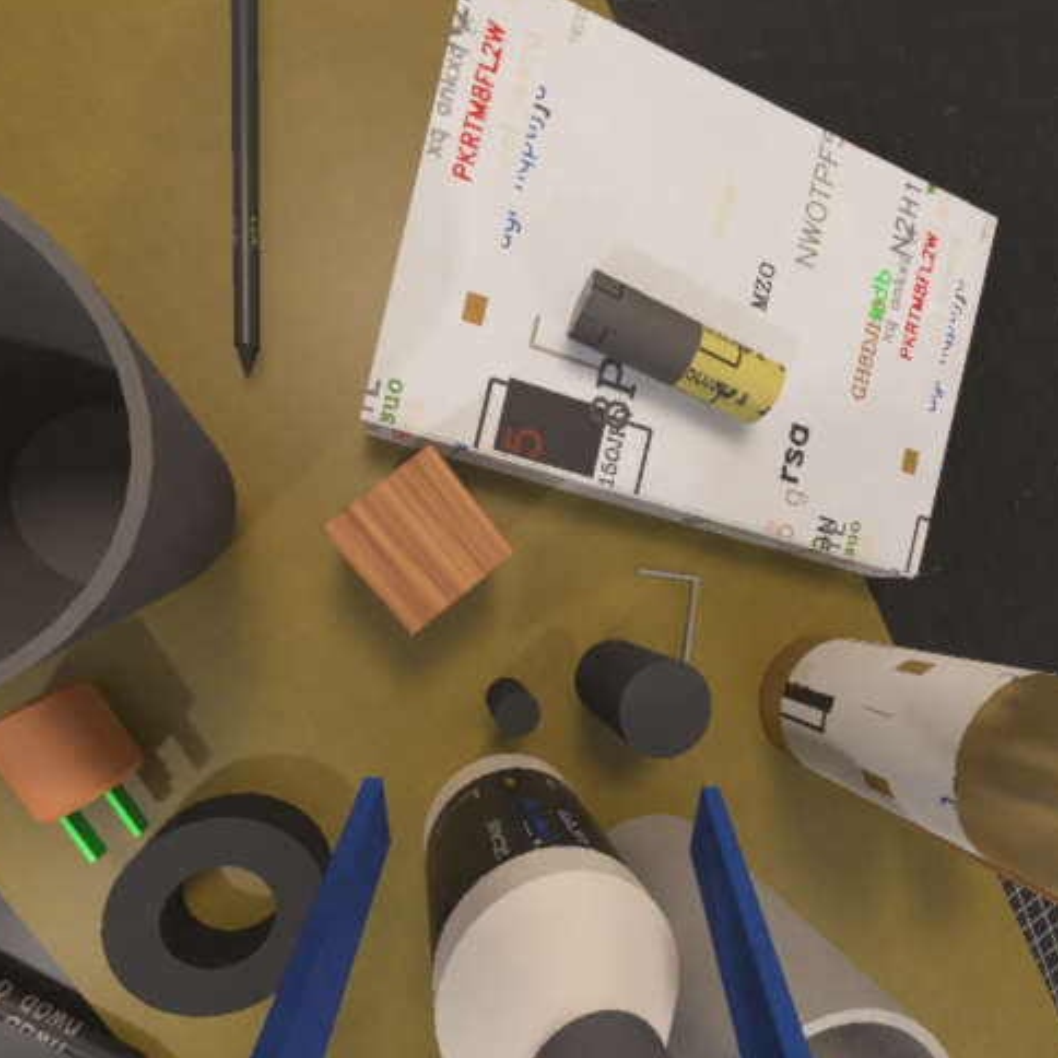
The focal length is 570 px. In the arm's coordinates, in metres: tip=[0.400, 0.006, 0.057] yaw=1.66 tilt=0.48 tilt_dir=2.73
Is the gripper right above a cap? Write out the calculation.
Cap: pixel (512, 707)
Spot straight below the gripper: (495, 727)
Offset right in the picture ≈ 0.001 m
Offset up in the picture ≈ 0.014 m
Picture right, in the arm's axes = (cos(yaw), sin(yaw)) = (cos(1.66), sin(1.66)) = (-0.089, 0.996)
Picture up, in the arm's axes = (-sin(yaw), cos(yaw)) = (-0.996, -0.089)
Move = offset right × picture right + offset up × picture up = 0.001 × (-0.089, 0.996) + 0.014 × (-0.996, -0.089) = (-0.014, 0.000) m
Goal = tip + move = (0.400, 0.006) + (-0.014, 0.000) = (0.386, 0.006) m
Distance to move = √((-0.014)² + 0.000²) = 0.014 m
Lined up (within 0.02 m)? 0.014 < 0.02, so yes
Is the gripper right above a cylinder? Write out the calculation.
Cylinder: pixel (645, 696)
Spot straight below the gripper: (495, 727)
Offset right in the picture ≈ 0.038 m
Offset up in the picture ≈ 0.022 m
Picture right, in the arm's axes = (cos(yaw), sin(yaw)) = (cos(1.66), sin(1.66)) = (-0.089, 0.996)
Picture up, in the arm's axes = (-sin(yaw), cos(yaw)) = (-0.996, -0.089)
Move = offset right × picture right + offset up × picture up = 0.038 × (-0.089, 0.996) + 0.022 × (-0.996, -0.089) = (-0.025, 0.036) m
Goal = tip + move = (0.400, 0.006) + (-0.025, 0.036) = (0.375, 0.042) m
Distance to move = √((-0.025)² + 0.036²) = 0.044 m
Lined up (within 0.02 m)? 0.044 ≥ 0.02, so no
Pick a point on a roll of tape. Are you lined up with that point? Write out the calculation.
Roll of tape: pixel (200, 951)
Spot straight below the gripper: (495, 727)
Offset right in the picture ≈ -0.094 m
Offset up in the picture ≈ -0.063 m
Picture right, in the arm's axes = (cos(yaw), sin(yaw)) = (cos(1.66), sin(1.66)) = (-0.089, 0.996)
Picture up, in the arm's axes = (-sin(yaw), cos(yaw)) = (-0.996, -0.089)
Move = offset right × picture right + offset up × picture up = -0.094 × (-0.089, 0.996) + (-0.063) × (-0.996, -0.089) = (0.071, -0.088) m
Goal = tip + move = (0.400, 0.006) + (0.071, -0.088) = (0.471, -0.082) m
Distance to move = √(0.071² + (-0.088)²) = 0.113 m
Lined up (within 0.02 m)? 0.113 ≥ 0.02, so no
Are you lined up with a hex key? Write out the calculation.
Hex key: pixel (691, 600)
Spot straight below the gripper: (495, 727)
Offset right in the picture ≈ 0.077 m
Offset up in the picture ≈ 0.048 m
Picture right, in the arm's axes = (cos(yaw), sin(yaw)) = (cos(1.66), sin(1.66)) = (-0.089, 0.996)
Picture up, in the arm's axes = (-sin(yaw), cos(yaw)) = (-0.996, -0.089)
Move = offset right × picture right + offset up × picture up = 0.077 × (-0.089, 0.996) + 0.048 × (-0.996, -0.089) = (-0.055, 0.072) m
Goal = tip + move = (0.400, 0.006) + (-0.055, 0.072) = (0.345, 0.078) m
Distance to move = √((-0.055)² + 0.072²) = 0.091 m
Lined up (within 0.02 m)? 0.091 ≥ 0.02, so no
